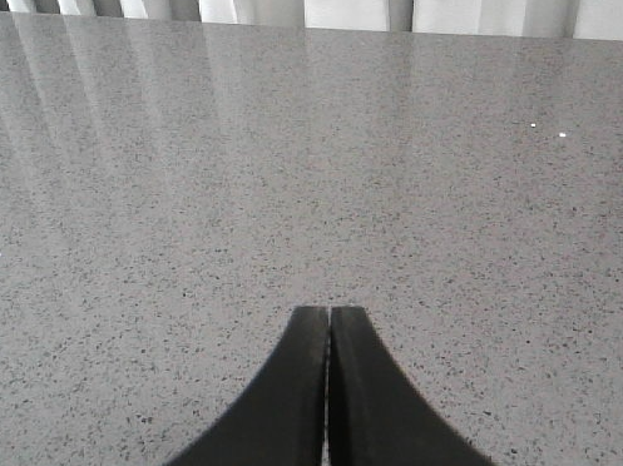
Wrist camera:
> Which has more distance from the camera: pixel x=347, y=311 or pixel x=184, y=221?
pixel x=184, y=221
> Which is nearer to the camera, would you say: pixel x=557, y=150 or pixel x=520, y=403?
pixel x=520, y=403
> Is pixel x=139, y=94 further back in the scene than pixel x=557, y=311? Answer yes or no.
Yes
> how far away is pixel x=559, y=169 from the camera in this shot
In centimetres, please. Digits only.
50.5
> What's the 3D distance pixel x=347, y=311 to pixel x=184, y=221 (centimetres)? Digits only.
38.3
